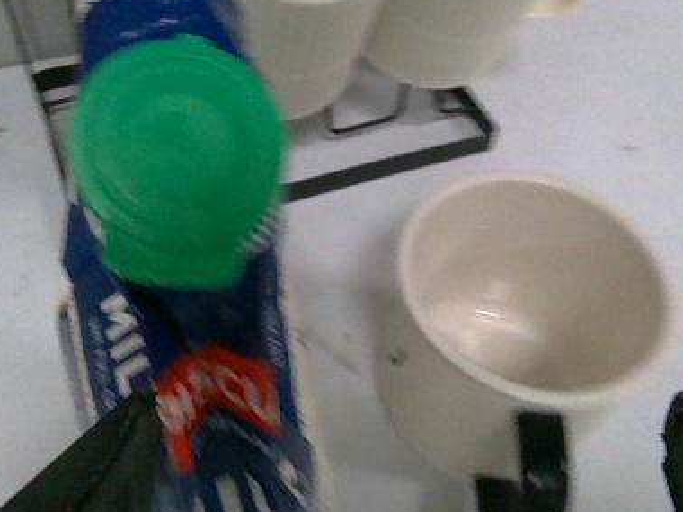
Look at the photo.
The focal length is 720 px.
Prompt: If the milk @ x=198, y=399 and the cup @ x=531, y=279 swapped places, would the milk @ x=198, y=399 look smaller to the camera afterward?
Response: yes

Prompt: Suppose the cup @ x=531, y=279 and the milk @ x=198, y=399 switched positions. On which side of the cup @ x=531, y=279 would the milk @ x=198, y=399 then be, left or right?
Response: right

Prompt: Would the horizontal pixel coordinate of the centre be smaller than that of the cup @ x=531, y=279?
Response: yes

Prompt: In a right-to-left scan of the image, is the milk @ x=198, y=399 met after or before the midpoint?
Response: after

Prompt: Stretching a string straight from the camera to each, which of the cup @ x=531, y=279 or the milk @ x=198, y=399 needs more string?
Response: the cup

